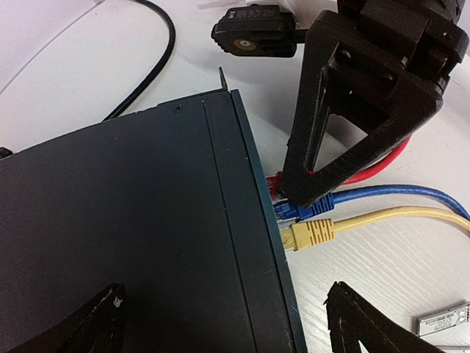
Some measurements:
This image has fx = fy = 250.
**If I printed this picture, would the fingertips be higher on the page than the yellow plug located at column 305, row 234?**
no

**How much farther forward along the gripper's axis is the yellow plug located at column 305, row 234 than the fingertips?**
2.9 cm

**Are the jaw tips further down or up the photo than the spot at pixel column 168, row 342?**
up

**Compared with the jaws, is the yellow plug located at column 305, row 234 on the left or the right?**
right

